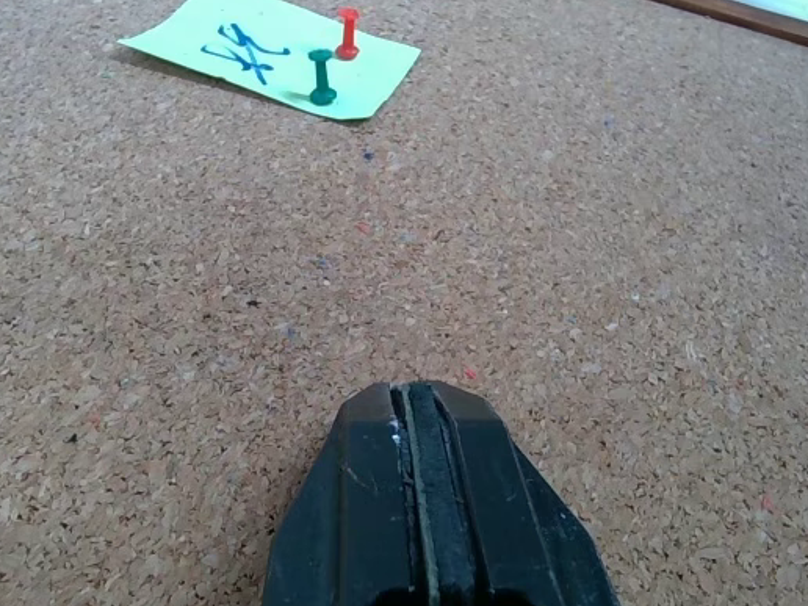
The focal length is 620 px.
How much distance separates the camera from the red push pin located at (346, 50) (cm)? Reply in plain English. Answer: The depth is 19cm.
